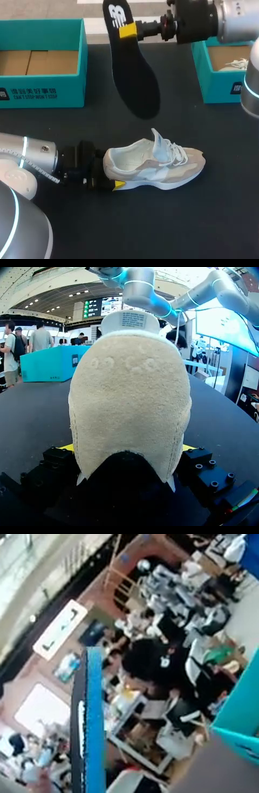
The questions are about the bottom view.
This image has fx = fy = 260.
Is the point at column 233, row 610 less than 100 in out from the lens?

Nope

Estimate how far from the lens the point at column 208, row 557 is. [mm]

About 5103 mm

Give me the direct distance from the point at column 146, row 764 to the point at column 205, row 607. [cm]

About 304.3 cm

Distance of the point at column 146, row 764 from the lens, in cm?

About 258.6 cm

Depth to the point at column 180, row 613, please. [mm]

About 4814 mm

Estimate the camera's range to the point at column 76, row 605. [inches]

About 286.9 in

